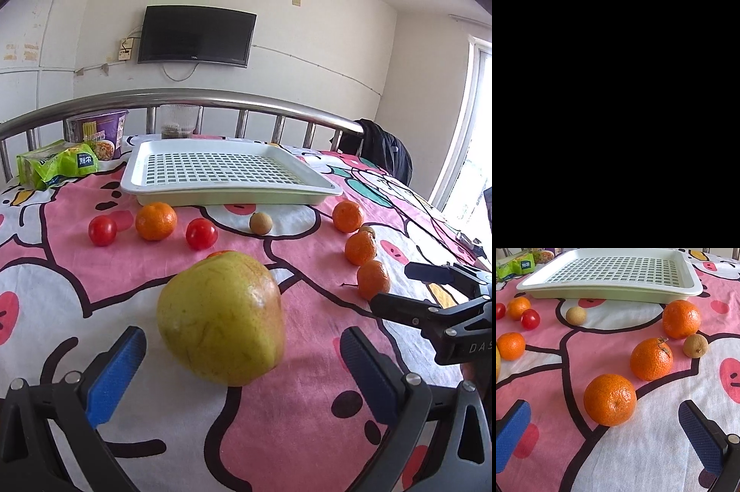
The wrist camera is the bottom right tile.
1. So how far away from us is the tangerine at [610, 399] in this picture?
Maybe 11.5 cm.
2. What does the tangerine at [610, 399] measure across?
I'd estimate 3.8 cm.
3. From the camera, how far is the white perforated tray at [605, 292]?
That's 25.2 cm.
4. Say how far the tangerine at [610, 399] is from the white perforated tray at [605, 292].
That's roughly 18.1 cm.
